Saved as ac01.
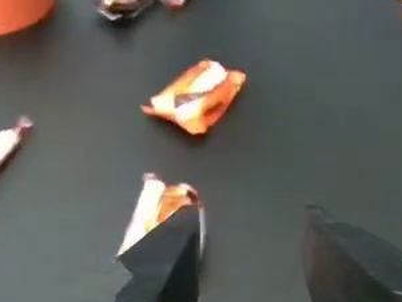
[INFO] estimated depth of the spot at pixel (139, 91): 13.9 inches
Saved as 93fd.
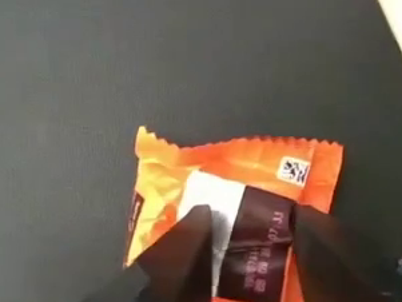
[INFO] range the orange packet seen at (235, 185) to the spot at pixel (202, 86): 1.5 inches
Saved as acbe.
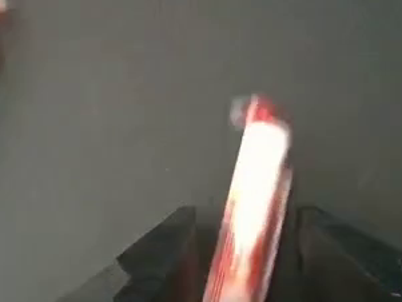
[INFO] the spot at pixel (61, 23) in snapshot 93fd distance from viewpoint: 5.2 inches
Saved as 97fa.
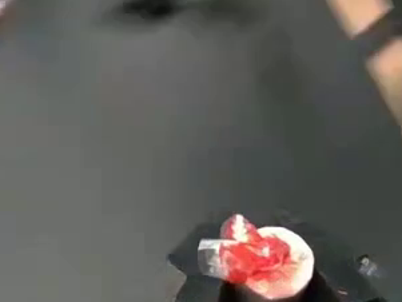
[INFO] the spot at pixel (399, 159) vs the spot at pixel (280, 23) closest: the spot at pixel (399, 159)
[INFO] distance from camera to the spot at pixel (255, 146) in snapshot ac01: 12.6 inches
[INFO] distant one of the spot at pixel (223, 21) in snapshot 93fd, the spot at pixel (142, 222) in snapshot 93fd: the spot at pixel (223, 21) in snapshot 93fd
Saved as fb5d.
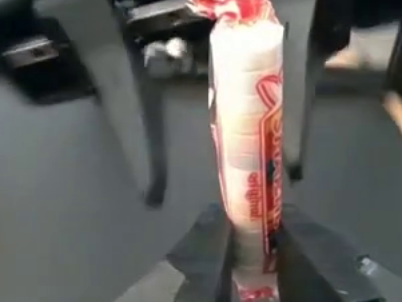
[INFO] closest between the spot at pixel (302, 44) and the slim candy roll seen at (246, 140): the slim candy roll seen at (246, 140)
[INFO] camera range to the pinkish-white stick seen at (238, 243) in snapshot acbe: 4.0 inches
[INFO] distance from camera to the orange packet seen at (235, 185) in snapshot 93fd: 4.1 inches
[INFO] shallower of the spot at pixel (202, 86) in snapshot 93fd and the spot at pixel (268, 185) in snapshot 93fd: the spot at pixel (268, 185) in snapshot 93fd
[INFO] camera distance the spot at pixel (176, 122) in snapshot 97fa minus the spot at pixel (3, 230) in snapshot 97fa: 1.9 inches
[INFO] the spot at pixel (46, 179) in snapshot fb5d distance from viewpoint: 14.7 inches
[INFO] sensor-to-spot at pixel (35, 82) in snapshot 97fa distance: 13.7 inches
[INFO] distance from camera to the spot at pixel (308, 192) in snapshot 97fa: 10.8 inches
